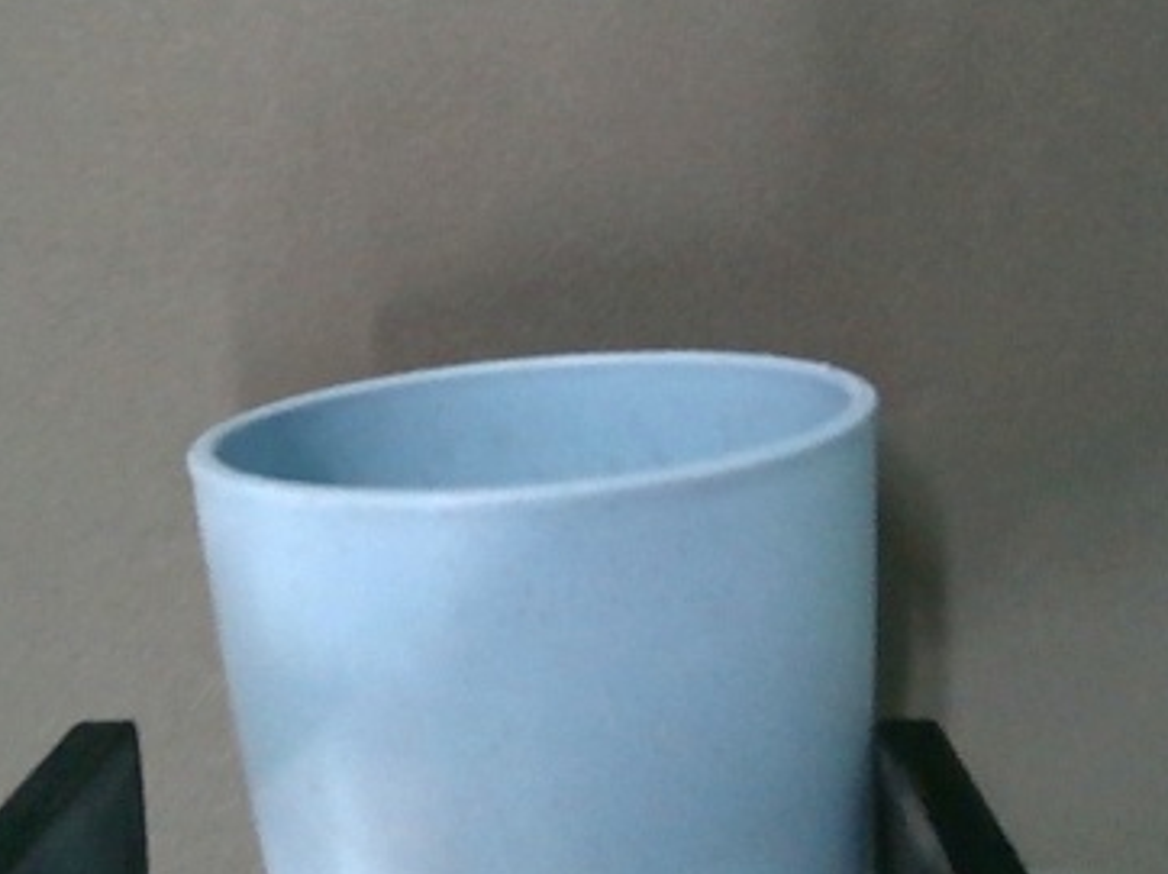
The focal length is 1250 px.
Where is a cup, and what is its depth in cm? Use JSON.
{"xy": [546, 601], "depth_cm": 11.5}
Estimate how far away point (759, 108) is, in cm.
18.4
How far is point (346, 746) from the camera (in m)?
0.123
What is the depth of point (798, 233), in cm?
18.4
